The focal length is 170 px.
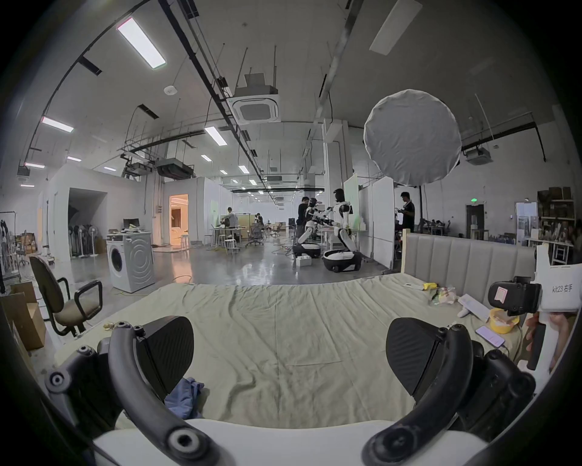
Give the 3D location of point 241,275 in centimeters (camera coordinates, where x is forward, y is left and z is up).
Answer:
(314.9, 95.1, -79.3)

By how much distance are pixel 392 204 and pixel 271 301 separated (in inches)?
107.01

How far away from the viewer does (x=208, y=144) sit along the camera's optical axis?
6.447 metres

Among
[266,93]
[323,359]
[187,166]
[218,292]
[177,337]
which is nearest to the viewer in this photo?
[177,337]

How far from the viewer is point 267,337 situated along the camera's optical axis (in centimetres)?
60.1

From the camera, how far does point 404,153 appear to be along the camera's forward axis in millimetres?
1111

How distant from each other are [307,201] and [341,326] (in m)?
4.242

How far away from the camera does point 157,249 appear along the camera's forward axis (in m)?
5.350

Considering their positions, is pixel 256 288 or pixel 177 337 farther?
pixel 256 288

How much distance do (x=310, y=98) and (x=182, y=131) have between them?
5067 millimetres

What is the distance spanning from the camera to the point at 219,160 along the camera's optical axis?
7.419 metres

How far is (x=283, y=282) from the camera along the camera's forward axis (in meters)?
2.779

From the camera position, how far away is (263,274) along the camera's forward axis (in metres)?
3.234

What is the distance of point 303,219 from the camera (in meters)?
4.723

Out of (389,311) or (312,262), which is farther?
(312,262)

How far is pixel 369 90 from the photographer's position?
385.3cm

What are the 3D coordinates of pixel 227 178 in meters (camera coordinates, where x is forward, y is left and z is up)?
(7.680, 3.065, 2.639)

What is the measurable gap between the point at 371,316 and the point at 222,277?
2891 mm

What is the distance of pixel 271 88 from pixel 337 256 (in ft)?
11.452

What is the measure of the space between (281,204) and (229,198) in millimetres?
2524

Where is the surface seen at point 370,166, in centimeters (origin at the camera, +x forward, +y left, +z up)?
(656.6, -341.9, 289.4)

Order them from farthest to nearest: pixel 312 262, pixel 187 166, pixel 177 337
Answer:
pixel 187 166, pixel 312 262, pixel 177 337
